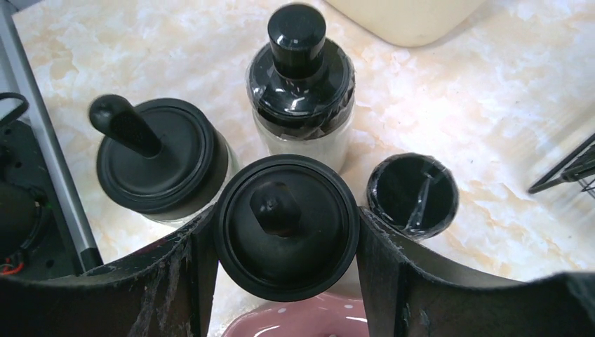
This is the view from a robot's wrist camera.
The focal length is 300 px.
Before I do anything, I need to know how wide the black knobbed lid at (288, 217) is. 5.7 centimetres
What's the camera depth reading for the jar at (300, 76)? 14.1 centimetres
What's nearer the camera in this picture, the black knobbed lid at (288, 217) or the black cap at (296, 22)? the black knobbed lid
